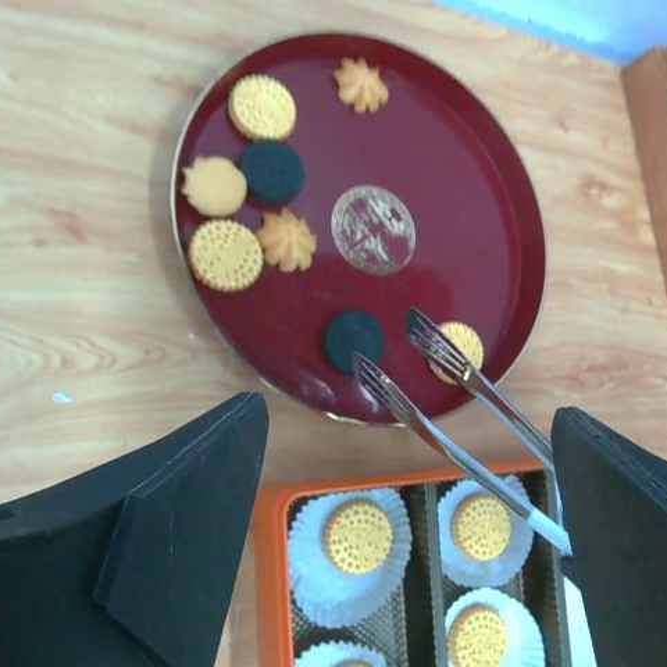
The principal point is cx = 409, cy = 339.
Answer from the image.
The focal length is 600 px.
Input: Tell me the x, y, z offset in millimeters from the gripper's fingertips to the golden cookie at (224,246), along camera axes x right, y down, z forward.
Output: (-121, -80, 245)
